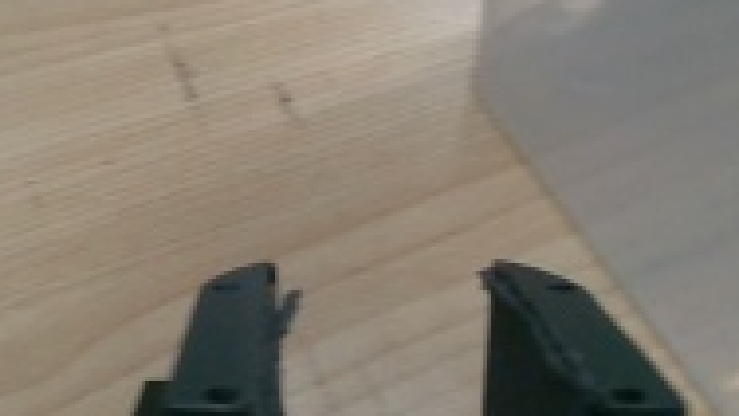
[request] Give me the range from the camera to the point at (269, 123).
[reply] Close to 207 millimeters.
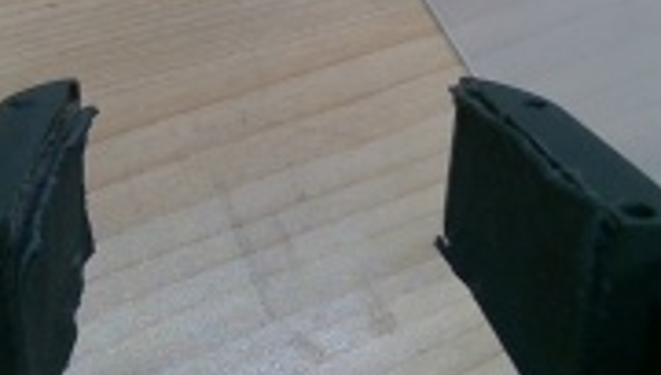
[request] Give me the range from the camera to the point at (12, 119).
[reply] Close to 87 millimeters.
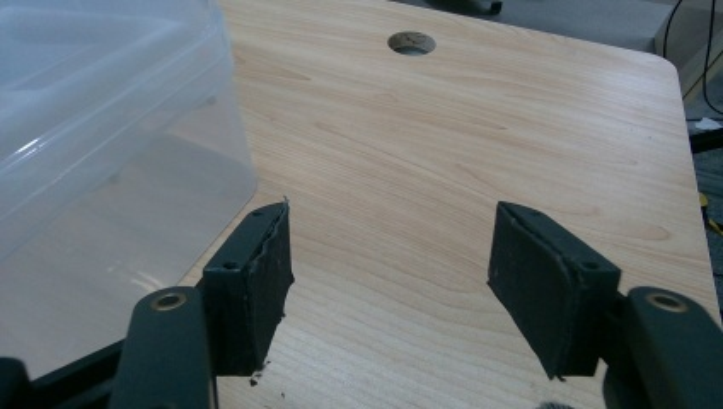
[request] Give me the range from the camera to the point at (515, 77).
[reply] Close to 344 millimeters.
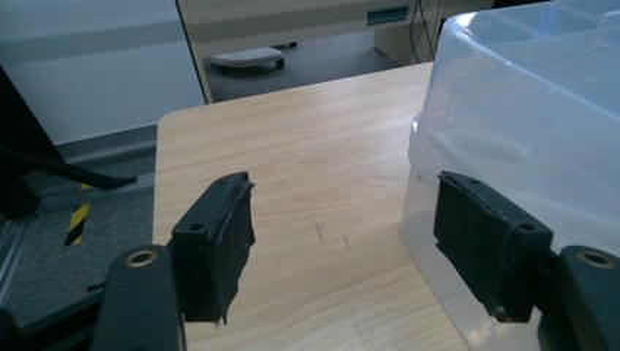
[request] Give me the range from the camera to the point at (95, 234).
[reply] Close to 1061 millimeters.
